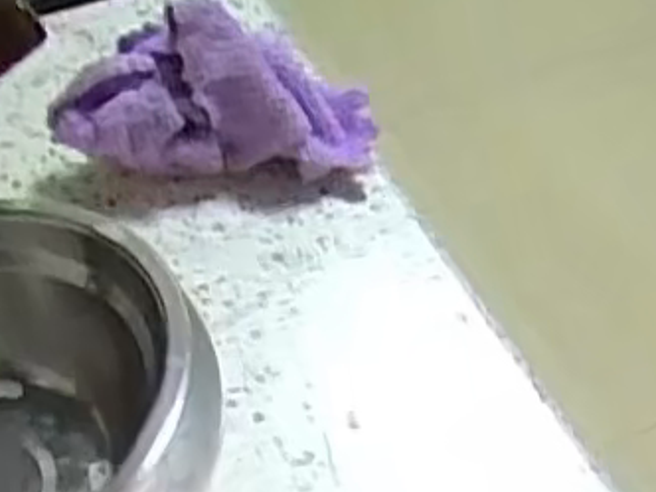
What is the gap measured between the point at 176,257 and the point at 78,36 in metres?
0.174

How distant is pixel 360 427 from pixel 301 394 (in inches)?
1.21

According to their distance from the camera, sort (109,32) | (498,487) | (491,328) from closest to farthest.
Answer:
1. (498,487)
2. (491,328)
3. (109,32)

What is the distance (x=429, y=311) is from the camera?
1.810 ft

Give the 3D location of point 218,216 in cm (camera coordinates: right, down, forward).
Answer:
(-5.5, -1.5, 57.6)

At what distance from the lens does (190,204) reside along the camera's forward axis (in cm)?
57.9

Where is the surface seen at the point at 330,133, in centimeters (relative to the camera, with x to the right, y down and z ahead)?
(0.1, -5.7, 58.8)

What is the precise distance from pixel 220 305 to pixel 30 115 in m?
0.163

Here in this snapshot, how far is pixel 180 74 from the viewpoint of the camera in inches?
21.83

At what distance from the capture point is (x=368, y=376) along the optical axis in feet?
1.711

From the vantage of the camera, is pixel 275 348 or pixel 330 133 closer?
pixel 275 348

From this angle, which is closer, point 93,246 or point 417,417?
point 93,246

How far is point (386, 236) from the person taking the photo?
1.882ft

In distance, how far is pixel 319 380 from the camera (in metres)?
0.521

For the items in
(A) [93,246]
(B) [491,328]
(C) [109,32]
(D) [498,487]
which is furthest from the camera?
(C) [109,32]

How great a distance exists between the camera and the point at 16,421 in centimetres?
39.6

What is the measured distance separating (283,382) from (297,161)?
0.403 feet

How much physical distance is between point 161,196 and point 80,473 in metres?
0.235

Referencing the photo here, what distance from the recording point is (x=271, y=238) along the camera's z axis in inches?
22.43

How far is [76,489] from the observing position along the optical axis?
1.219 feet

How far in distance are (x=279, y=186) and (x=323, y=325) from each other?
0.088 metres

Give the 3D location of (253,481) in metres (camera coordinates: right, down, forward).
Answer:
(-0.031, 0.099, 0.485)

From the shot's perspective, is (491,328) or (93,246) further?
(491,328)
